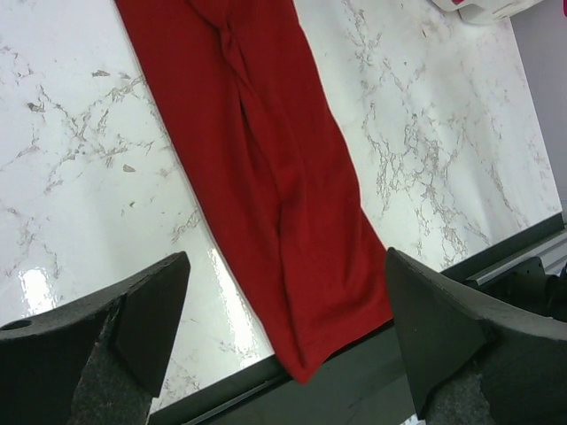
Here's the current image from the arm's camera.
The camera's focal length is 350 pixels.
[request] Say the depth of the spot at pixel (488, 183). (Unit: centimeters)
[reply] 57.6 centimeters.
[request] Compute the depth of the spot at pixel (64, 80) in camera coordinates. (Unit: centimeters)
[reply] 30.2 centimeters.
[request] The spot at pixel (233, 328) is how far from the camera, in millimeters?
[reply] 346 millimeters.
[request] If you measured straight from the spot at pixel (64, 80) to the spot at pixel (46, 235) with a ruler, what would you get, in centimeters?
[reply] 13.7 centimeters.
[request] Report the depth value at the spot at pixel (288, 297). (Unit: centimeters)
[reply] 36.2 centimeters.
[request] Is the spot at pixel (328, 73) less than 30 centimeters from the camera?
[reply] No.
